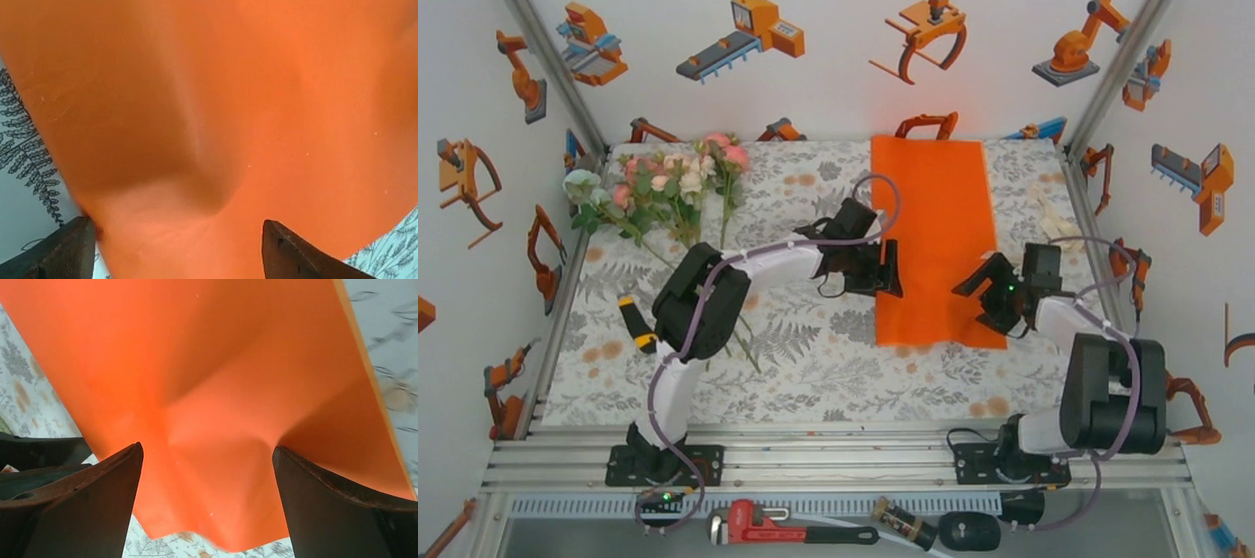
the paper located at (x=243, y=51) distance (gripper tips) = 6.9 centimeters
